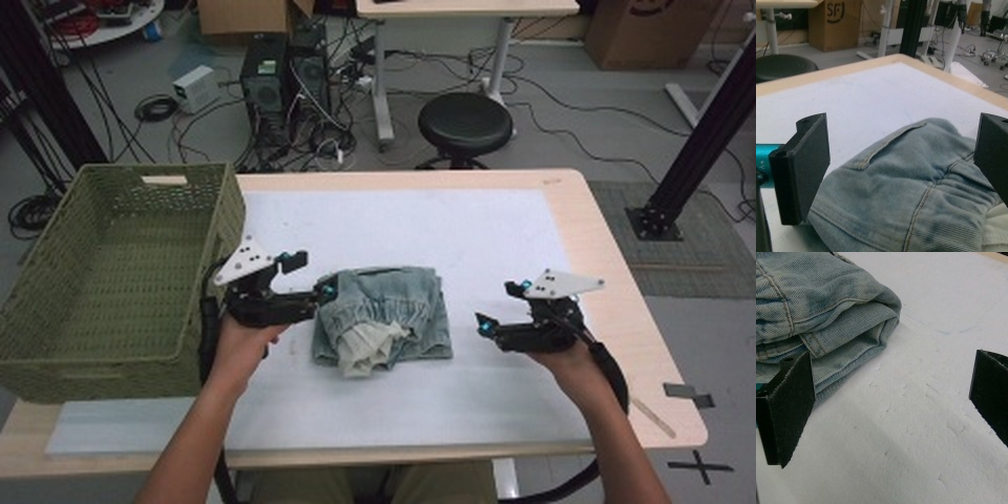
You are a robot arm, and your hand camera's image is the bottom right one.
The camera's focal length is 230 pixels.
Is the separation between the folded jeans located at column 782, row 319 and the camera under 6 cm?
no
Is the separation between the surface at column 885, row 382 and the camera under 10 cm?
no
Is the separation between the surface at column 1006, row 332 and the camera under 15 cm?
no
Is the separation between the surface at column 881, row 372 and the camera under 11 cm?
no
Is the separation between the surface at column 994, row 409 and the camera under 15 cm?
yes
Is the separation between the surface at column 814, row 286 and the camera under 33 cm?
yes
